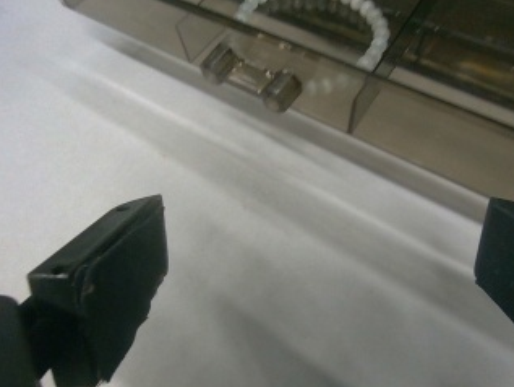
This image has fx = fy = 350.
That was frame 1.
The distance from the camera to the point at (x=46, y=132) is 0.17 m.
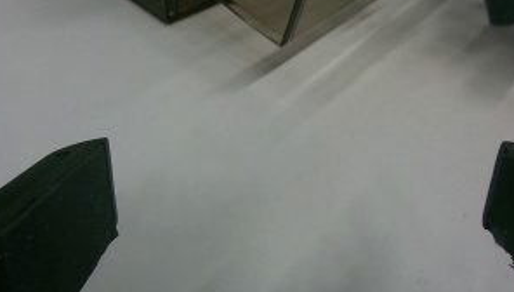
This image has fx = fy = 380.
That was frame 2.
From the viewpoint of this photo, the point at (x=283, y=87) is 0.21 m away.
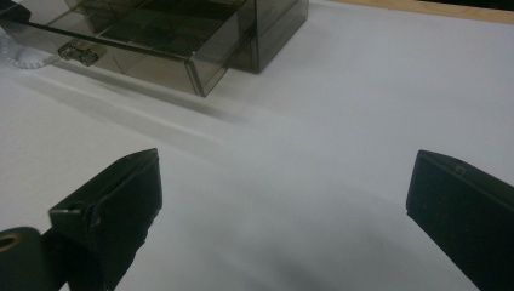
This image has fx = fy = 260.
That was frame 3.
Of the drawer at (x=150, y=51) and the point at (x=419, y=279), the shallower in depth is the point at (x=419, y=279).
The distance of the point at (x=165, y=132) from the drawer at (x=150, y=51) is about 0.06 m.
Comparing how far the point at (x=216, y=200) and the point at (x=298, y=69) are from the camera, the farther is the point at (x=298, y=69).
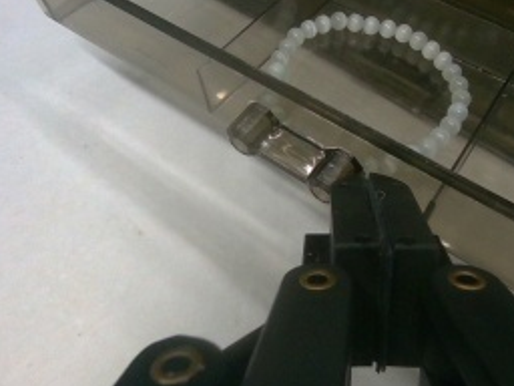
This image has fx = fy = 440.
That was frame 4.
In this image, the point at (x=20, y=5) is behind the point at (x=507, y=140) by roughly 0.06 m.
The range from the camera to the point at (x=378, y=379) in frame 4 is 0.12 m.
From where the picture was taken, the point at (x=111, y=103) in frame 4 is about 0.19 m away.
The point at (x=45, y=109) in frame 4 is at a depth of 0.19 m.
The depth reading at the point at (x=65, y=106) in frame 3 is 0.23 m.
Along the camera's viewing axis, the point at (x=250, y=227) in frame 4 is 0.15 m out.
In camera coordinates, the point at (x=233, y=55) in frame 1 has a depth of 0.12 m.
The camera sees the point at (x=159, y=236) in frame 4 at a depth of 0.15 m.
